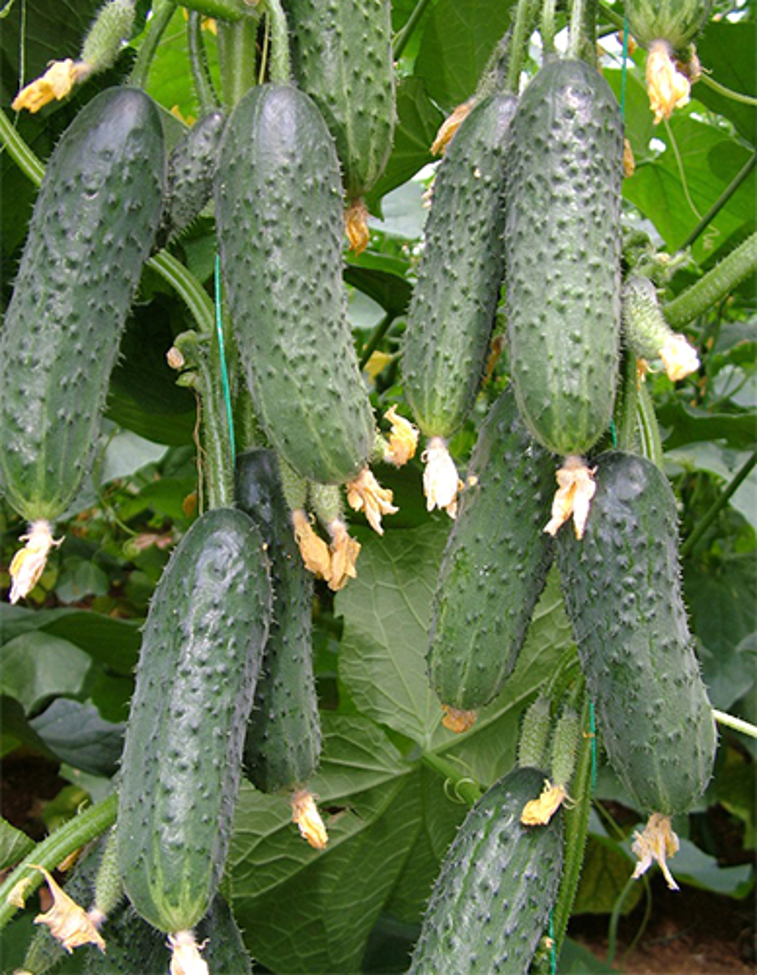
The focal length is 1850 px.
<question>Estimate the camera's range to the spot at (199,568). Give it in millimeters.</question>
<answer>~489 millimeters</answer>
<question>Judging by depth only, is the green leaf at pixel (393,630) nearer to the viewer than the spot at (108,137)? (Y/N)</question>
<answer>N</answer>
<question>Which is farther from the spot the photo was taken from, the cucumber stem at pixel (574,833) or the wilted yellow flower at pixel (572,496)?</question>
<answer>the cucumber stem</answer>
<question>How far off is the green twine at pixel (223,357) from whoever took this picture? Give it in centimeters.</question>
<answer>~51.3 centimeters</answer>
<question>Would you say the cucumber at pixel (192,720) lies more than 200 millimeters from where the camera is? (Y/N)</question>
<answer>Y</answer>
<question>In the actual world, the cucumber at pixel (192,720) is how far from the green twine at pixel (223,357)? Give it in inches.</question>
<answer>~4.1 inches</answer>
